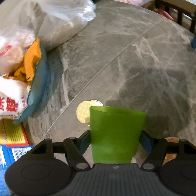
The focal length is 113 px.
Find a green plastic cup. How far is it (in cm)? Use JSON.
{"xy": [115, 134], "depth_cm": 12.7}
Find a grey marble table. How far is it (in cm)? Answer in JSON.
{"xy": [145, 68], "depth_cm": 18.6}
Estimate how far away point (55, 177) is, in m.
0.047
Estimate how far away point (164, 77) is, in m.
0.172
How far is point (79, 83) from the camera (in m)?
0.229
